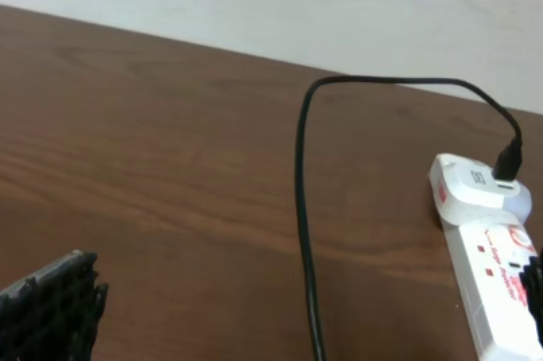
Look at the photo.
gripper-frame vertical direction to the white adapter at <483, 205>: down
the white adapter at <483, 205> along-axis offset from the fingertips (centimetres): 20.7
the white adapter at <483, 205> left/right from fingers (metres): 0.135 to the right
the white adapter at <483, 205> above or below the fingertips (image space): above
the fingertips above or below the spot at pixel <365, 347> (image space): above
